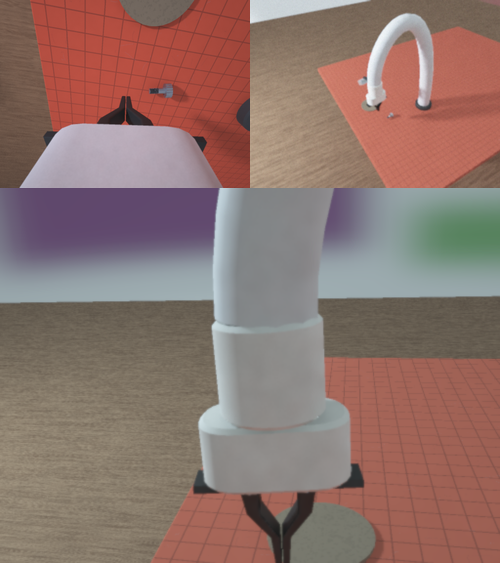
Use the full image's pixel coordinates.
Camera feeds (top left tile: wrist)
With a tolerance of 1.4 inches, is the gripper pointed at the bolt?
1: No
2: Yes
1
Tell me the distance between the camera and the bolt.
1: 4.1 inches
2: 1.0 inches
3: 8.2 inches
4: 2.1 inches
3
